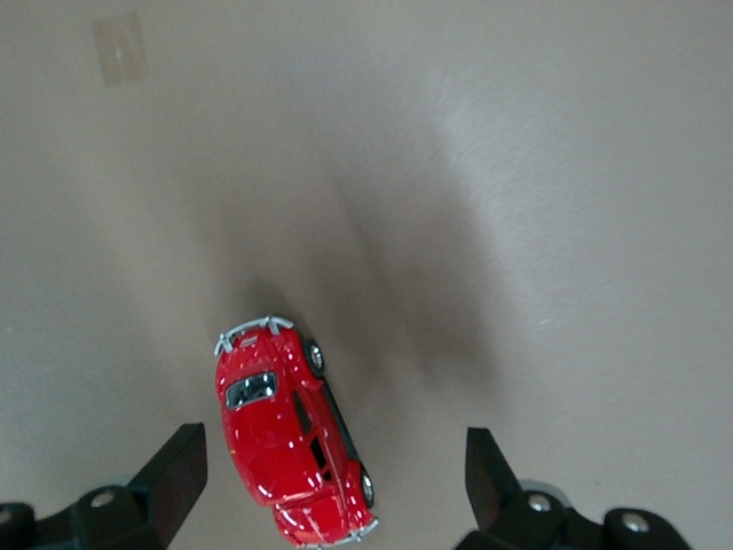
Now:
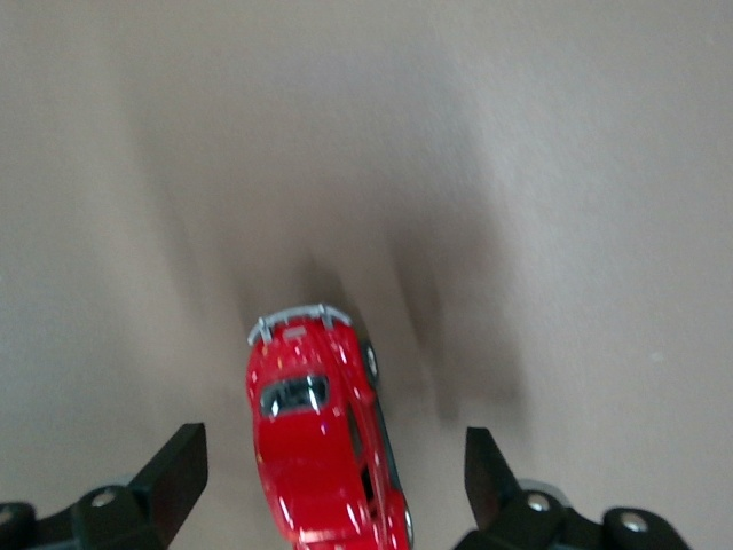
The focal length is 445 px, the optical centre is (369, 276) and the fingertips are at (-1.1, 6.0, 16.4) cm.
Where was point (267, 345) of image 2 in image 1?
[229, 353]
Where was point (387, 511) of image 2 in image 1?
[344, 475]
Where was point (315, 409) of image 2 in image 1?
[271, 399]
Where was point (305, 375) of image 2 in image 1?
[260, 373]
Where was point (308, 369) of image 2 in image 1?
[263, 368]
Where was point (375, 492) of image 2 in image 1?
[327, 459]
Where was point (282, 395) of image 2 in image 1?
[244, 391]
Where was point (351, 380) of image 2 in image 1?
[297, 374]
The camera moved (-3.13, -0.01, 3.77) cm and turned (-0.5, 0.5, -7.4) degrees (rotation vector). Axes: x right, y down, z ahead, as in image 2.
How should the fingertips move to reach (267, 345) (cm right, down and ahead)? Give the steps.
Same point in image 1: (229, 353)
Lens distortion: small
Without the rotation = (229, 353) rotated by (0.5, -0.5, 7.4) degrees = (216, 330)
Parallax in x = 216 - 267 = -51 px
Pixels from centre = 216 - 369 = -153 px
Depth = (focal length * move right - pixels from centre * move ahead) / parallax = (445 * (-3.13) - (-153) * 3.77) / (-51) = (-1392.85 - (-576.81)) / (-51) = -816.04 / (-51) = 16.0 cm
Right of the camera = (x - centre x) * depth / focal length = (267 - 369) * 16.0 / 445 = -3.7 cm
Down from the camera = (y - centre y) * depth / focal length = (345 - 276) * 16.0 / 445 = 2.5 cm
Offset = (right, down, depth) - fingertips = (-3.7, 2.5, 16.0) - (-1.1, 6.0, 16.4) = (-2.6, -3.5, -0.4) cm
Would closing now pinch that exact spot? no
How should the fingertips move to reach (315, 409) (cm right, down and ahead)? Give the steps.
Same point in image 1: (271, 399)
Lens distortion: small
Without the rotation = (271, 399) rotated by (0.5, -0.5, 7.4) degrees = (252, 381)
Parallax in x = 252 - 315 = -63 px
Pixels from centre = 252 - 369 = -117 px
Depth = (focal length * move right - pixels from centre * move ahead) / parallax = (445 * (-3.13) - (-117) * 3.77) / (-63) = (-1392.85 - (-441.09)) / (-63) = -951.76 / (-63) = 15.1 cm
Right of the camera = (x - centre x) * depth / focal length = (315 - 369) * 15.1 / 445 = -1.8 cm
Down from the camera = (y - centre y) * depth / focal length = (409 - 276) * 15.1 / 445 = 4.5 cm
Offset = (right, down, depth) - fingertips = (-1.8, 4.5, 15.1) - (-1.1, 6.0, 16.4) = (-0.7, -1.5, -1.3) cm
Would closing now pinch that exact spot? maybe
